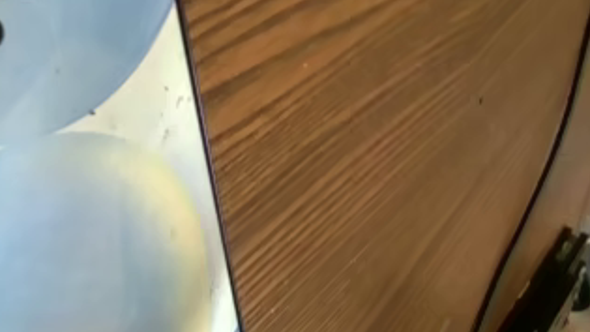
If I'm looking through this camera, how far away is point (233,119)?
133 mm.
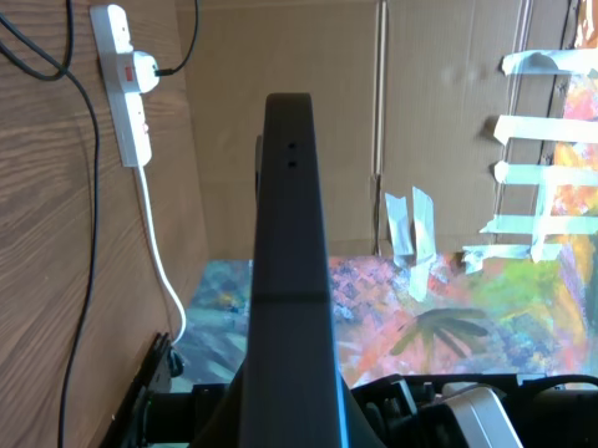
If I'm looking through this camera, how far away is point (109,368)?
502 mm.
